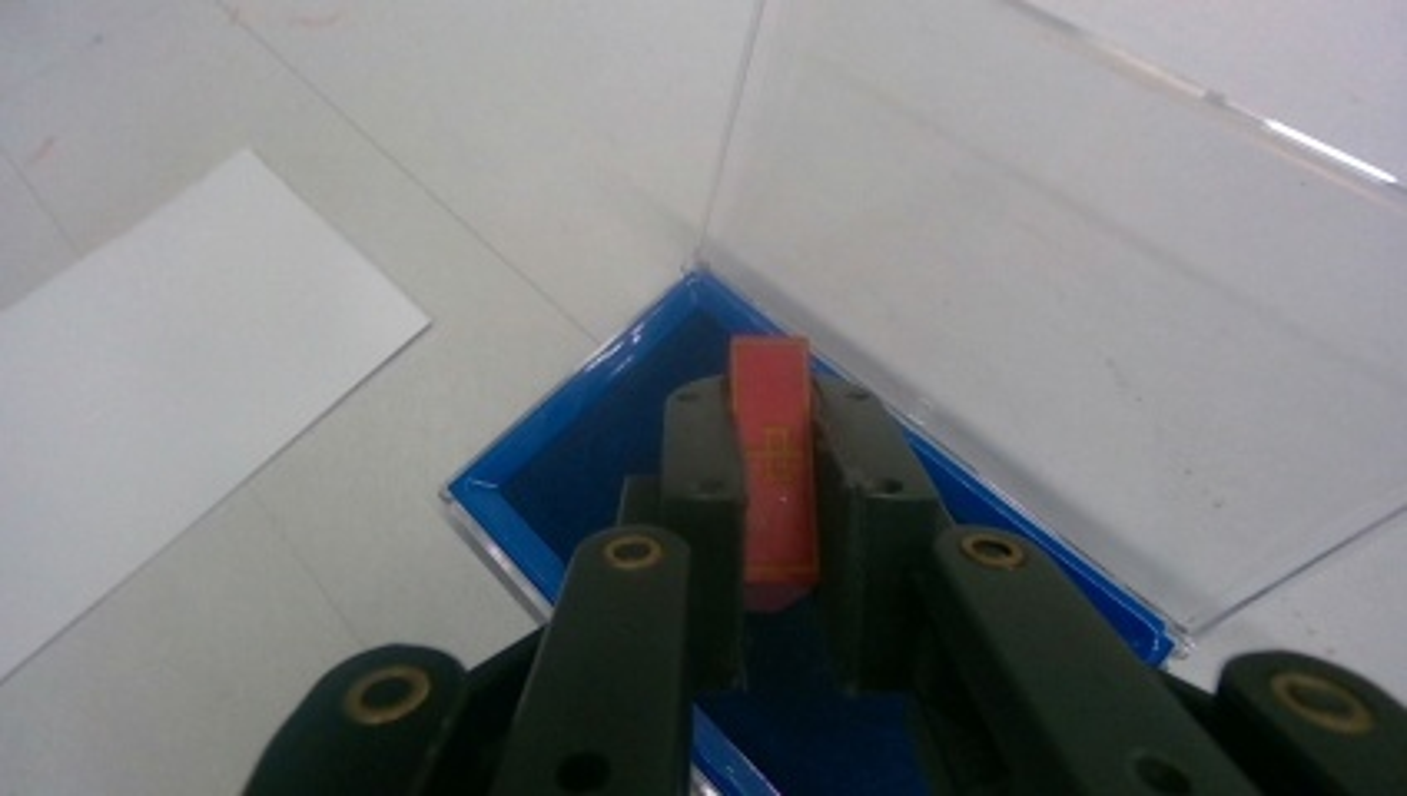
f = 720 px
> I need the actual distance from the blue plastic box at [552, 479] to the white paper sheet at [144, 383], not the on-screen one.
Roughly 13.3 centimetres in a straight line.
